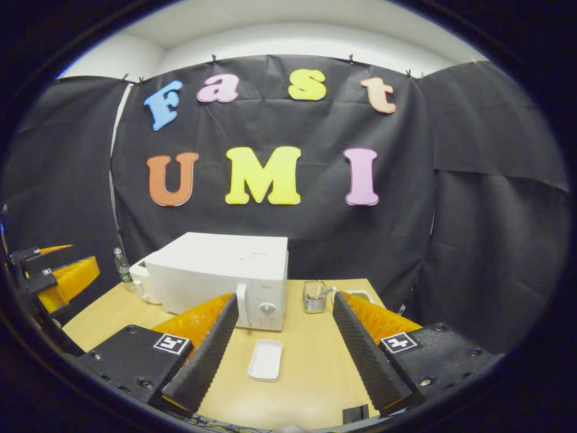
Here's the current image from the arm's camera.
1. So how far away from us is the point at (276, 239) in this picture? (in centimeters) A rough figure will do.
69 cm
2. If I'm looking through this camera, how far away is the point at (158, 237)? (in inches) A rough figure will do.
36 in
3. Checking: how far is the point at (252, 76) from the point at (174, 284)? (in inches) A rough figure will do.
45 in
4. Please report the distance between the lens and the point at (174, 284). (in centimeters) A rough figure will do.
45 cm
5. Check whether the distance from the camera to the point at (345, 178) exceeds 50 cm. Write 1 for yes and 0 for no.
1
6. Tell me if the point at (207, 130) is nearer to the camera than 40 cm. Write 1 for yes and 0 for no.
0
